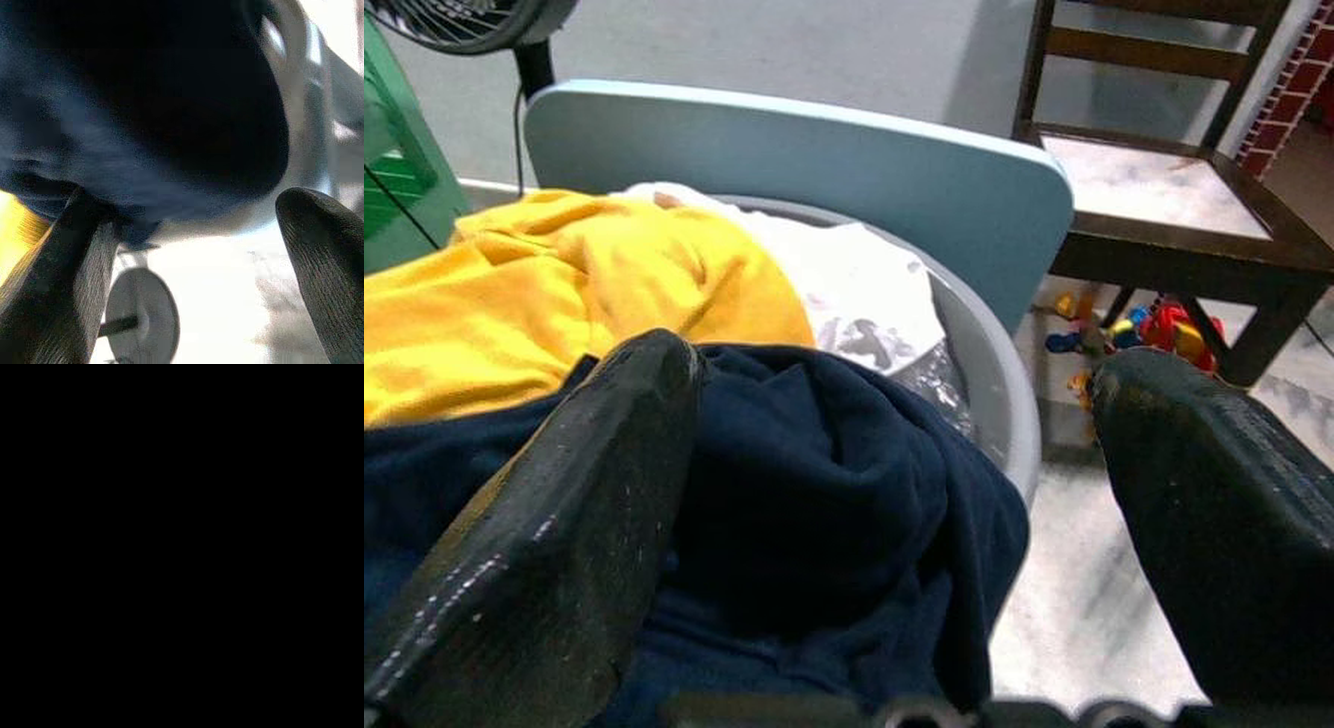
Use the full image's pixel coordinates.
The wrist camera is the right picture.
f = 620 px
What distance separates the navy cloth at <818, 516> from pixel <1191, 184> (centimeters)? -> 95.3 cm
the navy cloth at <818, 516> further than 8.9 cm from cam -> Yes
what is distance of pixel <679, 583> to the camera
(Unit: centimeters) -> 19.1 cm
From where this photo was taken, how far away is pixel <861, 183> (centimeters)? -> 41.9 cm
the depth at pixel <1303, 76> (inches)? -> 40.7 in
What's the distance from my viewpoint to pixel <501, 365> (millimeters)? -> 262 mm
